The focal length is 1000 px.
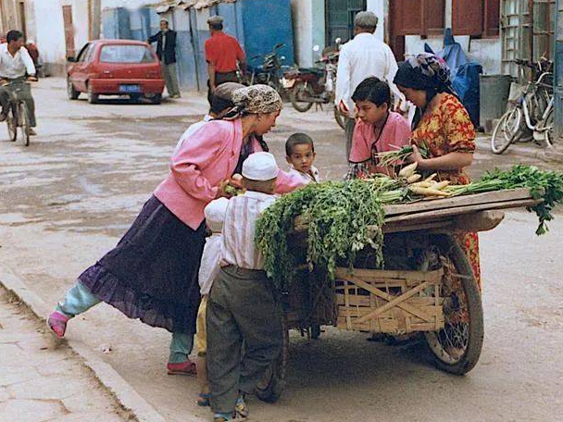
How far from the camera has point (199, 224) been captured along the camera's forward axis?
503 centimetres

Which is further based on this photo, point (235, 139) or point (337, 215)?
point (235, 139)

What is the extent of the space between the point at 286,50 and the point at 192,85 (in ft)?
15.3

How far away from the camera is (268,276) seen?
177 inches

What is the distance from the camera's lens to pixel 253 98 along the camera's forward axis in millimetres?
4873

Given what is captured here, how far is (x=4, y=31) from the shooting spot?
5324cm

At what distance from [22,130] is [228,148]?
11336 mm

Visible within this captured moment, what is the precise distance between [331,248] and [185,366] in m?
1.45

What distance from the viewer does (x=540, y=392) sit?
16.1 ft

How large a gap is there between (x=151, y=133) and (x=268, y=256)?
43.2 feet

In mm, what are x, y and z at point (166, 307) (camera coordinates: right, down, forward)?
(-597, 501, 5166)

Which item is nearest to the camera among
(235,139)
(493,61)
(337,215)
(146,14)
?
(337,215)

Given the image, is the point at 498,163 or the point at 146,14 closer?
the point at 498,163

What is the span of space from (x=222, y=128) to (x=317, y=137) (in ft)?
38.5

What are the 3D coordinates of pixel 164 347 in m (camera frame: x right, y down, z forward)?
(-0.68, 0.79, 5.79)

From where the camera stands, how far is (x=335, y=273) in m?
4.64

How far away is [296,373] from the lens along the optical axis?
17.6ft

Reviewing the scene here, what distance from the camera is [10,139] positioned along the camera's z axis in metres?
16.5

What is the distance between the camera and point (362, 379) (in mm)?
5198

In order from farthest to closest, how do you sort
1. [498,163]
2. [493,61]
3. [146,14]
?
[146,14]
[493,61]
[498,163]

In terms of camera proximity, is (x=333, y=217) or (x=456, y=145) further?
(x=456, y=145)

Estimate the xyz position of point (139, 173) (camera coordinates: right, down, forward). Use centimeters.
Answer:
(-176, -46, 1236)

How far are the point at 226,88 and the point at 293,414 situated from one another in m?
1.69
